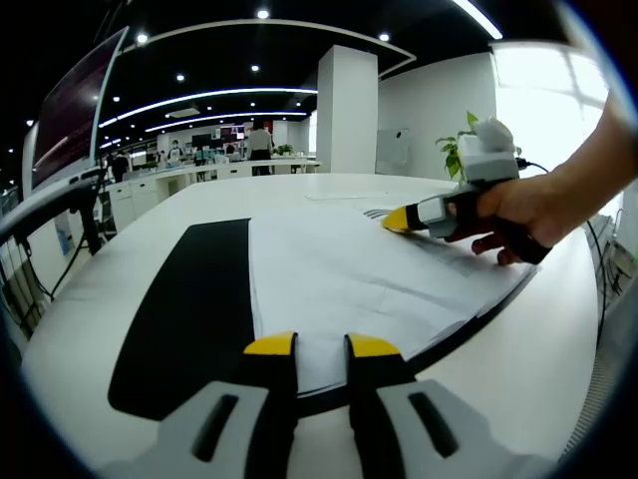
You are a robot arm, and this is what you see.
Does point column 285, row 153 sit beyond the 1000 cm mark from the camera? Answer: No
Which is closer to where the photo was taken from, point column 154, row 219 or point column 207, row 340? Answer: point column 207, row 340
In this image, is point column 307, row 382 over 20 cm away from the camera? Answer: No
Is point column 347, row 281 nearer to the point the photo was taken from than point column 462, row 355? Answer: No
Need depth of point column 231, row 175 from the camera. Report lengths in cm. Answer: 205.5
